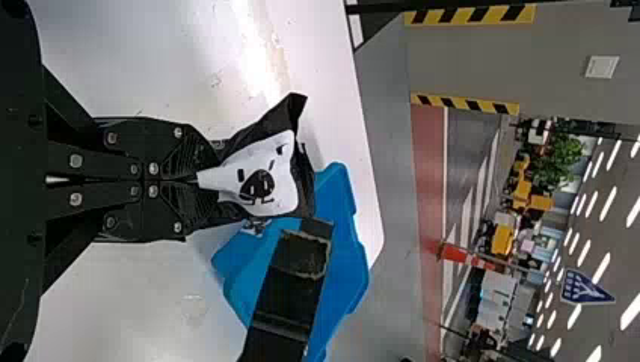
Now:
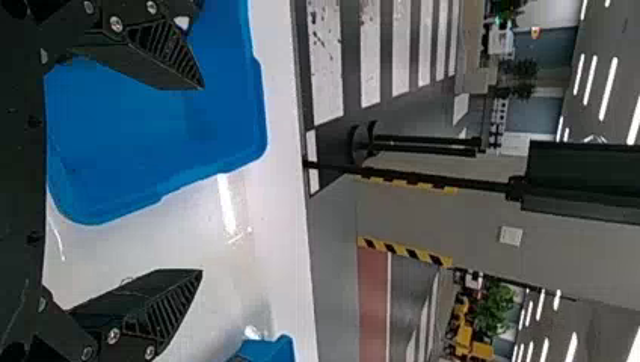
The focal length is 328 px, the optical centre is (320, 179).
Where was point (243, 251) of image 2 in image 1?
[271, 63]
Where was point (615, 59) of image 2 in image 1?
out of view
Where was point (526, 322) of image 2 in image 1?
[592, 173]
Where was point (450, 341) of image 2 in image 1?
[508, 196]
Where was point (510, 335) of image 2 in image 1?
[573, 187]
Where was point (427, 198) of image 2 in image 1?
[495, 35]
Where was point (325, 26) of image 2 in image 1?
out of view
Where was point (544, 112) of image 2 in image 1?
out of view
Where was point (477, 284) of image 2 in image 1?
[542, 138]
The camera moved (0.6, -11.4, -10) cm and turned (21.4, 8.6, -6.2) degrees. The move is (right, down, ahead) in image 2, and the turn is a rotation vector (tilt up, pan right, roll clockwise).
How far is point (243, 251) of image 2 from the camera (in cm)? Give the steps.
In image 1: (271, 63)
Lens distortion: small
With the camera's turn undone = (271, 63) rotated by (-21.4, -8.6, 6.2) degrees = (229, 181)
Shift in y = 181 − 251 = -70 px
Pixels from centre = 181 − 179 = 2 px
Depth = (focal length × move down − pixels from centre × move ahead) / shift = (328 × (-11.4) − 2 × (-10)) / (-70) = (-3739.2 − (-20)) / (-70) = -3719.2 / (-70) = 53.1 cm
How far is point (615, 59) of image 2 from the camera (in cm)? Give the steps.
In image 1: out of view, so can't triangulate
Depth ≈ 616.3 cm
